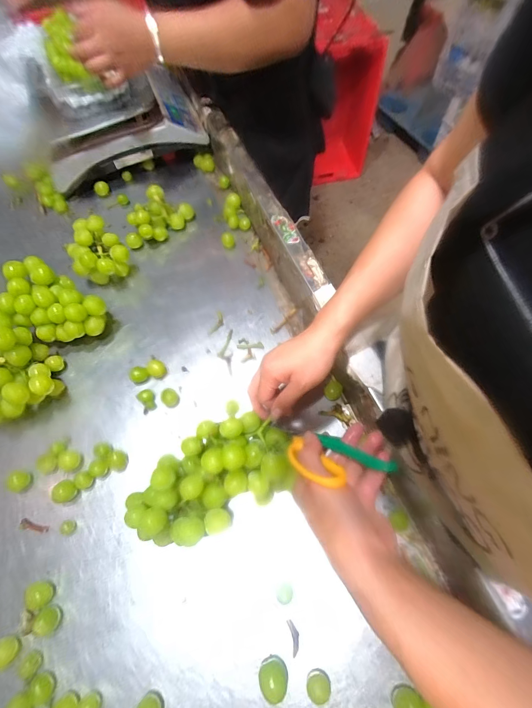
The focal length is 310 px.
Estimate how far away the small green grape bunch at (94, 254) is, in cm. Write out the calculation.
Opposite edges: (98, 215), (98, 285)
Actual size ≈ 11.9 cm
Size in the image = 285 - 215 = 70 px
Depth = focal length × actual size / size in the image = 310 × 11.9 / 70 = 52.7 cm
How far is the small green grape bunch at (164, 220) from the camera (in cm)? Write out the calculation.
Opposite edges: (127, 246), (194, 211)
Actual size ≈ 13.5 cm
Size in the image = √((194 - 127)² + (246 - 211)²) = 76 px
Depth = focal length × actual size / size in the image = 310 × 13.5 / 76 = 55.1 cm
